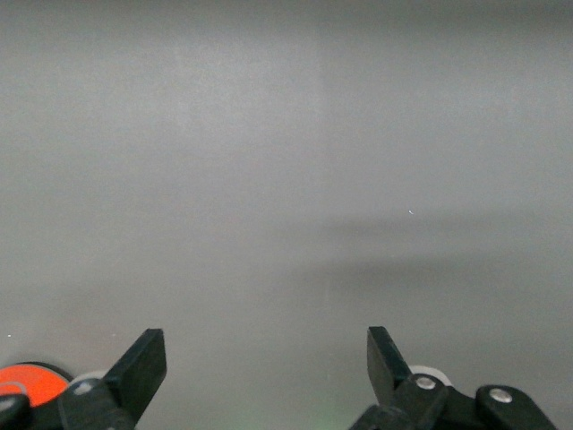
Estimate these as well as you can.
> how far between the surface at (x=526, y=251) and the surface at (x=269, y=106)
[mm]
478 millimetres
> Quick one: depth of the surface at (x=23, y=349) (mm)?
605 millimetres
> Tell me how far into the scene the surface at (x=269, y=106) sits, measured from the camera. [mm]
518 millimetres
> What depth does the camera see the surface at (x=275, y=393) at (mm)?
623 millimetres
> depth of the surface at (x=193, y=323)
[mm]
594 millimetres
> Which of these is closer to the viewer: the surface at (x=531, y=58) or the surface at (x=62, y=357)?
the surface at (x=531, y=58)
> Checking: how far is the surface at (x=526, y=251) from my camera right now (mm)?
566 millimetres
